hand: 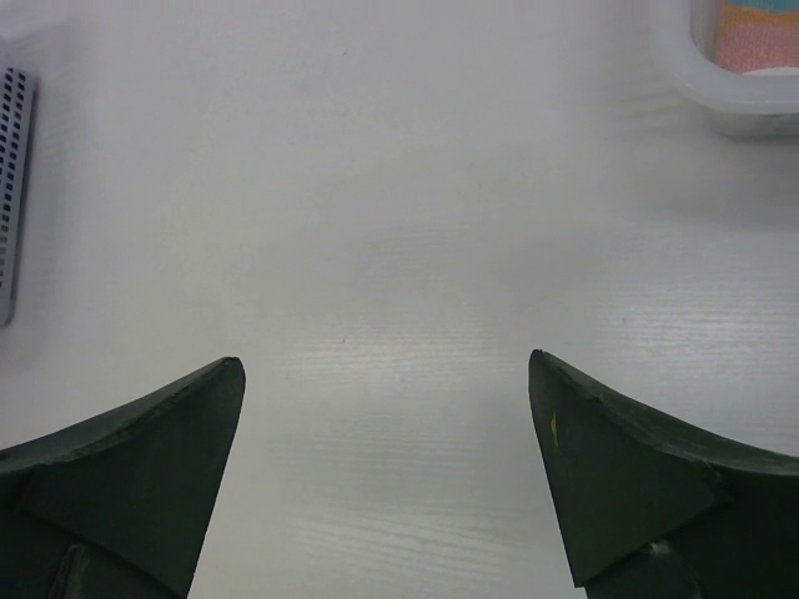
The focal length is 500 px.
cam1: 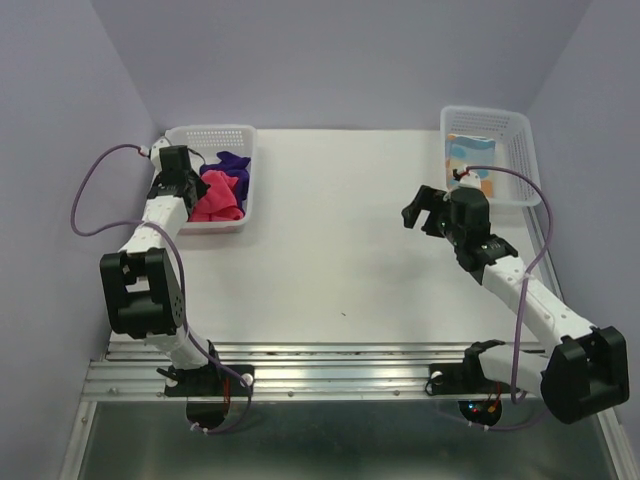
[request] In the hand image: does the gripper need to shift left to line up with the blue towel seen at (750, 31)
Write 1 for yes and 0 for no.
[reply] 0
